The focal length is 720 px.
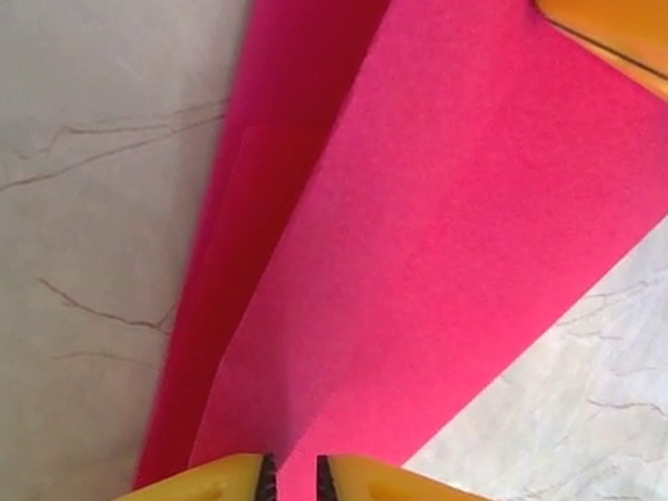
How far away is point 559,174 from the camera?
12.2 centimetres

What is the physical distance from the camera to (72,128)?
7.5 cm

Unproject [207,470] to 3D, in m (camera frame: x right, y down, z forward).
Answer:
(-0.015, 0.025, 0.083)

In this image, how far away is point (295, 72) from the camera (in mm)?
88

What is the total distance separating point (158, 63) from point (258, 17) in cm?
1.3

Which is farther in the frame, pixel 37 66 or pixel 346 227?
pixel 346 227

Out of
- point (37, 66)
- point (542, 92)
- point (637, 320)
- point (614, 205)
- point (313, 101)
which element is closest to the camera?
point (37, 66)

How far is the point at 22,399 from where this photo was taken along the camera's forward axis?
0.082 metres

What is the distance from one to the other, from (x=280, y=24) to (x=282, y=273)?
0.032m

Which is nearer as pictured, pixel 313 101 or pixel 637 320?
pixel 313 101

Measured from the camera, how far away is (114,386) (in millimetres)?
88

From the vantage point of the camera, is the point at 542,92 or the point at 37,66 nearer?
the point at 37,66

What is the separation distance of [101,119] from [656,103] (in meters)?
0.101

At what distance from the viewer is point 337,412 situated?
4.28 inches

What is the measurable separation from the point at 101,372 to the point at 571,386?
99 millimetres

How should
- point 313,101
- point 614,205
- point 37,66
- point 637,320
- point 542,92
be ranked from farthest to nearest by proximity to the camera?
1. point 637,320
2. point 614,205
3. point 542,92
4. point 313,101
5. point 37,66

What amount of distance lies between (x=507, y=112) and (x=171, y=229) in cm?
5.5

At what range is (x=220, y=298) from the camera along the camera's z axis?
9.3cm

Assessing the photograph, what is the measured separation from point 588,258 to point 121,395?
3.50 inches

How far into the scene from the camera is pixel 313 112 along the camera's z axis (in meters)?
0.091

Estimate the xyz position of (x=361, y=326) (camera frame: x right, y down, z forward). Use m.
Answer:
(0.004, 0.011, 0.105)

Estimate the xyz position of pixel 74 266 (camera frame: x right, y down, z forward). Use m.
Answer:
(-0.029, 0.002, 0.080)

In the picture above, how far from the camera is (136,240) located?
83 mm
